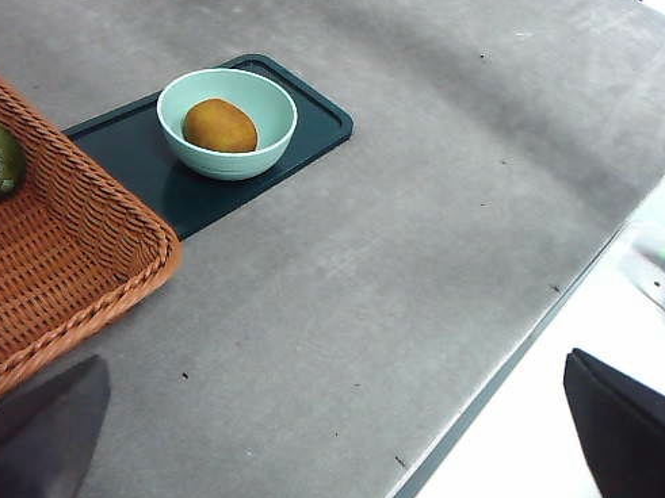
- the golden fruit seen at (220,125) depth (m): 0.532
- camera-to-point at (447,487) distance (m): 0.417
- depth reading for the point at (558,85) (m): 0.749
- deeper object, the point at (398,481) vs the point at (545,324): point at (545,324)
